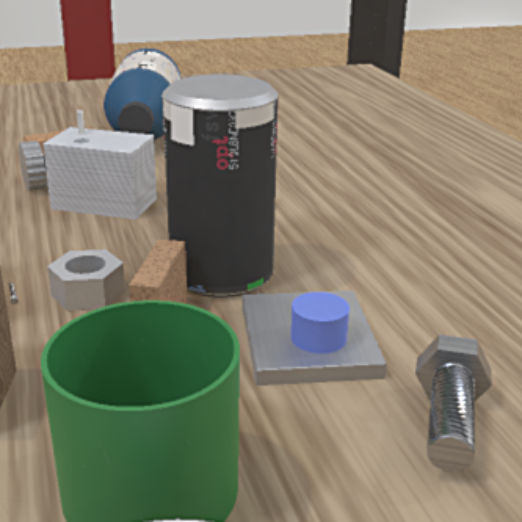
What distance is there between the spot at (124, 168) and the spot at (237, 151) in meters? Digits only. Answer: 0.16
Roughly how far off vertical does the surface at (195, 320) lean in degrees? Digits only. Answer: 1
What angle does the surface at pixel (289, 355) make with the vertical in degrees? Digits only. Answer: 90
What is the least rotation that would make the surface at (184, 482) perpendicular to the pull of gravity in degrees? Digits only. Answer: 90
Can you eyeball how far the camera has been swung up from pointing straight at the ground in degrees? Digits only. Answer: 63
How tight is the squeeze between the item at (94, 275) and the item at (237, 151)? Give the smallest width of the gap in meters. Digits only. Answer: 0.03
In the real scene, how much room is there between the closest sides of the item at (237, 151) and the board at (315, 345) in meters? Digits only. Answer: 0.01
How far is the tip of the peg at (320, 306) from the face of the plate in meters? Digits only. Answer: 0.02
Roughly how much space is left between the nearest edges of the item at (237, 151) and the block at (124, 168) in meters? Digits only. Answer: 0.08
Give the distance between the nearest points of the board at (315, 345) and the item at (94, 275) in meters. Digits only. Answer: 0.07
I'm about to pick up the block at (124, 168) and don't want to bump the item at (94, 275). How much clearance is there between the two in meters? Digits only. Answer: 0.09
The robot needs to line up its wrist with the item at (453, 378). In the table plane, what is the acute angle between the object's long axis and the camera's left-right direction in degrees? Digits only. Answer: 76
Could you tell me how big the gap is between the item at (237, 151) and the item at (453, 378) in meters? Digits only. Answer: 0.12
